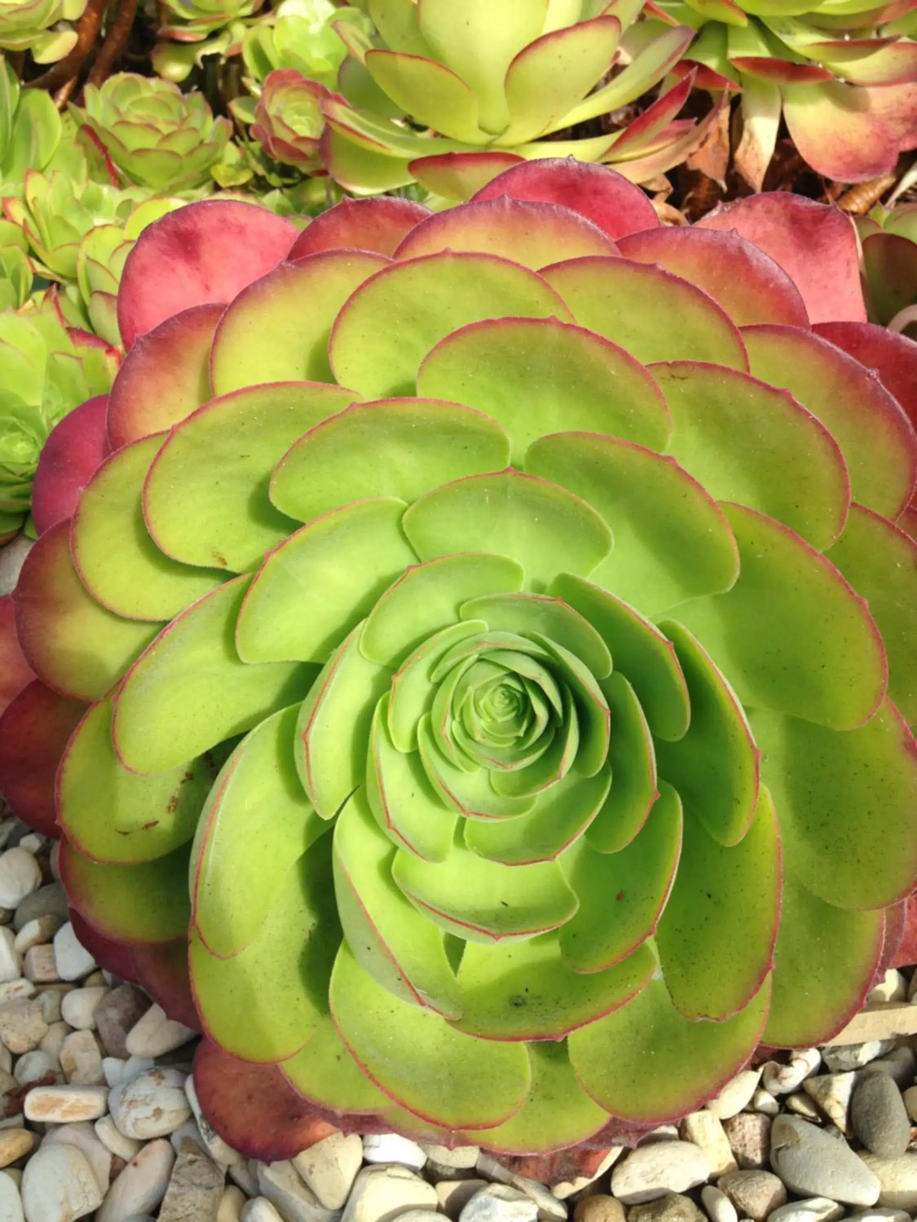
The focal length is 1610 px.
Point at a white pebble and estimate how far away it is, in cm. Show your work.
Pixel: (659, 1171)
Opposite edges: (611, 1185), (708, 1159)
Apparent span = √((708 - 611)² + (1185 - 1159)²) = 100 px
Actual span ≈ 3.5 cm
Depth = focal length · actual span / apparent span = 1610 · 3.5 / 100 = 56.4 cm
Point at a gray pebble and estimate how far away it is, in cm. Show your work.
Pixel: (819, 1163)
Opposite edges: (770, 1133), (877, 1200)
Apparent span = √((877 - 770)² + (1200 - 1133)²) = 126 px
Actual span ≈ 4.3 cm
Depth = focal length · actual span / apparent span = 1610 · 4.3 / 126 = 54.9 cm
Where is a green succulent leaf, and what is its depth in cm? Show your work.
Pixel: (250, 835)
Opposite edges: (215, 954), (291, 705)
Apparent span = √((291 - 215)² + (954 - 705)²) = 260 px
Actual span ≈ 7.8 cm
Depth = focal length · actual span / apparent span = 1610 · 7.8 / 260 = 48.3 cm
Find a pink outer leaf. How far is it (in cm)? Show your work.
Pixel: (508, 232)
Opposite edges: (410, 232), (613, 242)
Apparent span = √((613 - 410)² + (242 - 232)²) = 203 px
Actual span ≈ 6.1 cm
Depth = focal length · actual span / apparent span = 1610 · 6.1 / 203 = 48.4 cm
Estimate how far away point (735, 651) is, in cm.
47.7
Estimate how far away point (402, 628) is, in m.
0.489
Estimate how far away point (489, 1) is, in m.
0.631
